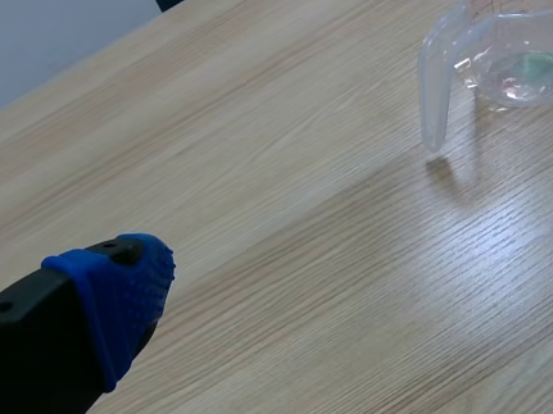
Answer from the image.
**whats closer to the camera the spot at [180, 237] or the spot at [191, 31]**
The spot at [180, 237].

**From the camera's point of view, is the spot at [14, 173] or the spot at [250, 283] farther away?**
The spot at [14, 173].

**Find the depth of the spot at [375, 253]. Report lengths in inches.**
12.7 inches.

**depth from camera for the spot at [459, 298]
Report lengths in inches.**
11.1 inches.

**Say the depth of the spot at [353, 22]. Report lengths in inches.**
19.0 inches.

